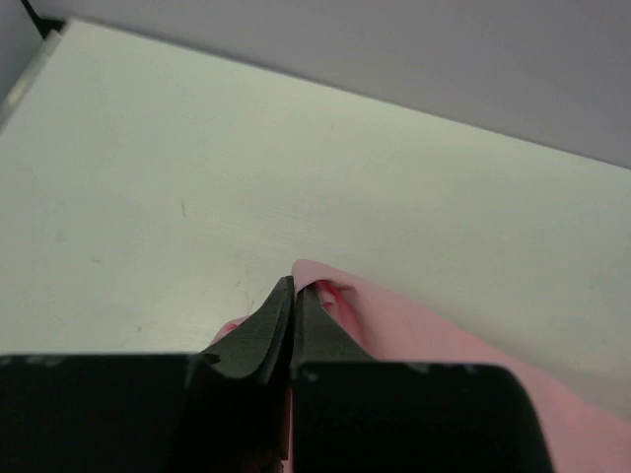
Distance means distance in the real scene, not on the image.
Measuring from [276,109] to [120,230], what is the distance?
191 millimetres

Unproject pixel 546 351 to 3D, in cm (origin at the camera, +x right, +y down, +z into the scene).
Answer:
(21.2, 10.0, 34.8)

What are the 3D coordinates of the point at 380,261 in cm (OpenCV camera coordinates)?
(6.1, 1.9, 35.6)

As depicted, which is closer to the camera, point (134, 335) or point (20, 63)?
point (134, 335)

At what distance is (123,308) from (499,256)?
34.3 centimetres

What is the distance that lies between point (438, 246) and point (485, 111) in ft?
0.547

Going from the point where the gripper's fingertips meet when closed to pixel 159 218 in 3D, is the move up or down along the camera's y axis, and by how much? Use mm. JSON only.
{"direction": "up", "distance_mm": 37}

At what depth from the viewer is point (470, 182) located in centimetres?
39.9

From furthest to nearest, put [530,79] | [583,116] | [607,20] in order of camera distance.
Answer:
[583,116]
[530,79]
[607,20]

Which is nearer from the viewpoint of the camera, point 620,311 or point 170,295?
point 170,295

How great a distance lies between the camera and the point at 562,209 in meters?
0.403

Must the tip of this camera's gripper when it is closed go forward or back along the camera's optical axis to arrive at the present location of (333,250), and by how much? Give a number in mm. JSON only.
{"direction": "forward", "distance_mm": 205}

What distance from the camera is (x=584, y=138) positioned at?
42.0 cm

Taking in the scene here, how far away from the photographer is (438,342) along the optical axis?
333mm

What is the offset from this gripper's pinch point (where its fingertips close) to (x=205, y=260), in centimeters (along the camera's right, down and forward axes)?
(-8.9, 0.0, 18.7)

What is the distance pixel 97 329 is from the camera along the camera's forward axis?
0.307 metres

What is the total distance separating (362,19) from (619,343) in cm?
38.3

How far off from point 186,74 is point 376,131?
0.206 m

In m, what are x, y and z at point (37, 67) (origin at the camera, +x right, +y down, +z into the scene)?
(-0.277, -0.174, 0.384)

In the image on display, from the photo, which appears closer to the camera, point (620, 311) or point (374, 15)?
point (374, 15)

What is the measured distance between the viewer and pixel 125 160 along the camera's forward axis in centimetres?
36.0

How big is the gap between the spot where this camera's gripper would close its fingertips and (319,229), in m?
0.213

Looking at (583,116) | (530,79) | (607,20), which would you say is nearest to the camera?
(607,20)

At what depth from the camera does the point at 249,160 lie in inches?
14.79

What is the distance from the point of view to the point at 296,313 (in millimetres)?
106

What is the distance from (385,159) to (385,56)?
0.325ft

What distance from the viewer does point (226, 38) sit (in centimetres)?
40.3
